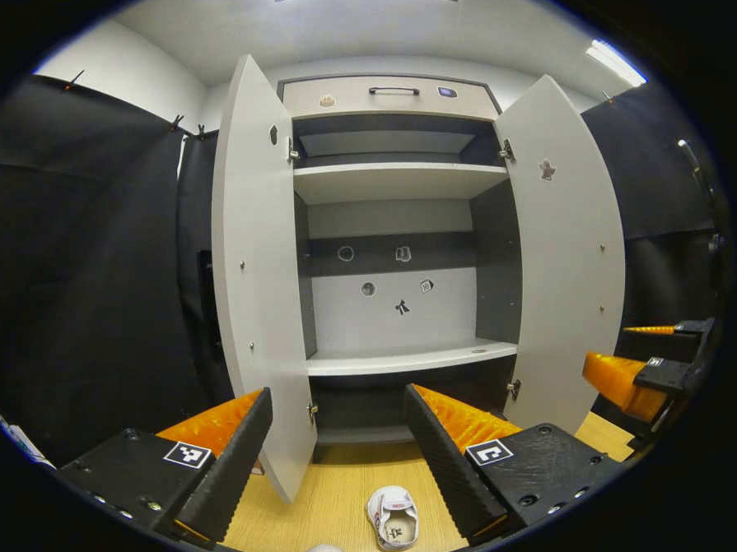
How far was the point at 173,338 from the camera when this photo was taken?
0.751 meters

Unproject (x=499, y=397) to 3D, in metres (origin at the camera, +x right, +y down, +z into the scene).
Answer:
(0.319, 0.324, 0.508)

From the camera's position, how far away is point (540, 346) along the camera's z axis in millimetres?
408

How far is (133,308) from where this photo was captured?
60.6 cm

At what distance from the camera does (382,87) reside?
0.437m

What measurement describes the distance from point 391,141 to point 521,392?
0.753 m

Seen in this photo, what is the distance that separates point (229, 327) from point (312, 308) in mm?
494

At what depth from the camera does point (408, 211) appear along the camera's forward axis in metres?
0.747

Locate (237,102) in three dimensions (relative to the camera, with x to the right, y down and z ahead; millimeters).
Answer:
(-141, -225, 207)

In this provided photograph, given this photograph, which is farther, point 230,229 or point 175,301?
point 175,301

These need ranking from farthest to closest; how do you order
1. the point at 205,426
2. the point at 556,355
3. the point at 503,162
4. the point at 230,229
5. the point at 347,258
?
the point at 347,258
the point at 503,162
the point at 556,355
the point at 230,229
the point at 205,426

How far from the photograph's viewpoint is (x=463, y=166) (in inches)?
19.32

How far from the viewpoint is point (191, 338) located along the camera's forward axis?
0.848 meters

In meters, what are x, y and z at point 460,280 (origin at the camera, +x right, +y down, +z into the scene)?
(0.279, 0.014, 0.760)

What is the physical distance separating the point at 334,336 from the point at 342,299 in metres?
0.125

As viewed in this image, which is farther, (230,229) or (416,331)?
(416,331)

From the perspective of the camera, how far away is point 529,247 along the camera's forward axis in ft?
1.522

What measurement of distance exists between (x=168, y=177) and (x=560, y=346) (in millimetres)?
1299

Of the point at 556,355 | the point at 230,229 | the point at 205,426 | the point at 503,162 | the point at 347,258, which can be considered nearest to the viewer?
the point at 205,426

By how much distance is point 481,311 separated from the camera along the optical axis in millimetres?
715

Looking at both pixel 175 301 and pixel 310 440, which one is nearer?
pixel 310 440

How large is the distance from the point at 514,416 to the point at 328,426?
1.357 ft

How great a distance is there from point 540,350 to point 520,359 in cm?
6.9
